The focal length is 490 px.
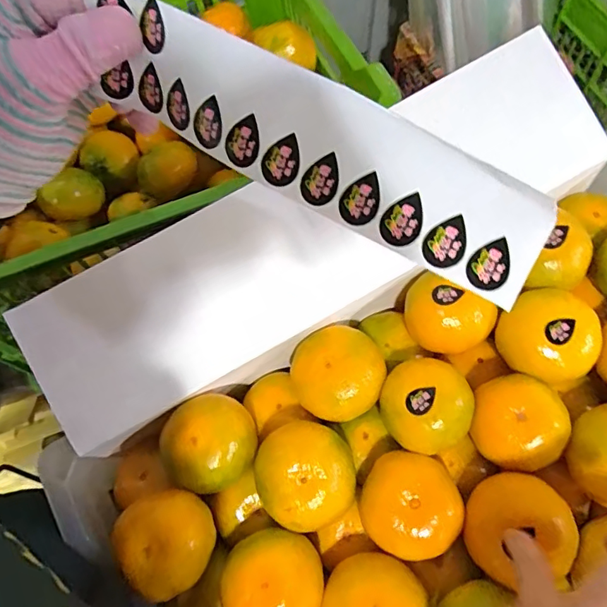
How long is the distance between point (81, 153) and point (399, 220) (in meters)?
0.475

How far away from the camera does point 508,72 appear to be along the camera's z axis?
35.7 cm

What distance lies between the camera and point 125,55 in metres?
0.224

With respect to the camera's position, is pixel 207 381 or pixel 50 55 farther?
pixel 207 381

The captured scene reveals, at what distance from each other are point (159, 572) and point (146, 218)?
265 mm

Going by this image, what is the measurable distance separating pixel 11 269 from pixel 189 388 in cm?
18.0

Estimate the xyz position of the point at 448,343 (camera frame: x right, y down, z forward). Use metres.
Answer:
(0.108, 0.030, 0.360)

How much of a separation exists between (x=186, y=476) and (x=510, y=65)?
375mm

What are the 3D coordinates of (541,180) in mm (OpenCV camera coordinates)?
(183, -94, 369)

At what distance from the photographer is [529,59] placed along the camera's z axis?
353 millimetres

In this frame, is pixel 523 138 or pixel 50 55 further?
pixel 523 138

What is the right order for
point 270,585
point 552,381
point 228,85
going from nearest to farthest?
point 228,85 → point 270,585 → point 552,381

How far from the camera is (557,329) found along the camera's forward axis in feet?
1.078

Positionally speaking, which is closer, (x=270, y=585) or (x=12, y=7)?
(x=12, y=7)

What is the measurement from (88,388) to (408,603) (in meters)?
0.257

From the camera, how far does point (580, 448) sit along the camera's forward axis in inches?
12.46

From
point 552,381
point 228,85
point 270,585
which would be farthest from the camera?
point 552,381

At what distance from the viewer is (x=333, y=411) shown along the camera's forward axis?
356 millimetres

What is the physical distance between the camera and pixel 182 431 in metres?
0.346

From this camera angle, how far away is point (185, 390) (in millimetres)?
356

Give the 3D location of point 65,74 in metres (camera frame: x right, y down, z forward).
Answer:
(-0.105, -0.101, 0.222)

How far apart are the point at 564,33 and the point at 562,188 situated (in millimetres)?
360

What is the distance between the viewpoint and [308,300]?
360 millimetres
